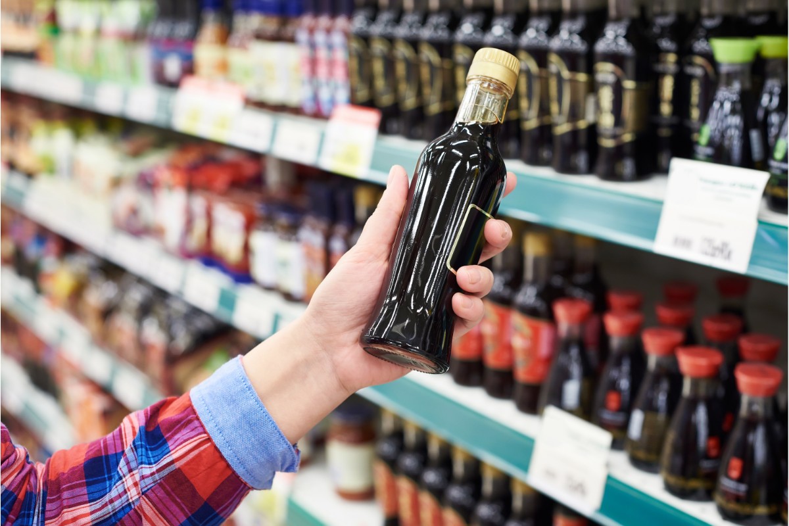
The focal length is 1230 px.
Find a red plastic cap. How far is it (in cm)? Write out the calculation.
Pixel: (758, 379)
Edge pixels: (734, 376), (780, 382)
Apparent span = √((780 − 734)² + (382 − 376)²) = 46 px
Physical span ≈ 3.6 cm
Depth = focal length × physical span ÷ apparent span = 1230 × 3.6 ÷ 46 = 96.3 cm
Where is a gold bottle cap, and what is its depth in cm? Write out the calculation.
Pixel: (496, 66)
Edge pixels: (472, 60), (518, 71)
Apparent span = √((518 − 472)² + (71 − 60)²) = 47 px
Physical span ≈ 3.3 cm
Depth = focal length × physical span ÷ apparent span = 1230 × 3.3 ÷ 47 = 86.4 cm
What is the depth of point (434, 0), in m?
1.192
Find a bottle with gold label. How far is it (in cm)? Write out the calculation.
Pixel: (444, 222)
Edge pixels: (399, 364), (501, 52)
Apparent span = √((501 − 399)² + (364 − 52)²) = 328 px
Physical span ≈ 23.5 cm
Depth = focal length × physical span ÷ apparent span = 1230 × 23.5 ÷ 328 = 88.1 cm
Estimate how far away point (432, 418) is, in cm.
118.6
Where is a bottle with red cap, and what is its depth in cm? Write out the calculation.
Pixel: (695, 428)
Edge pixels: (687, 499), (703, 348)
Apparent span = √((703 − 687)² + (499 − 348)²) = 152 px
Physical span ≈ 12.3 cm
Depth = focal length × physical span ÷ apparent span = 1230 × 12.3 ÷ 152 = 99.5 cm
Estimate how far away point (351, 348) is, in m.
0.962
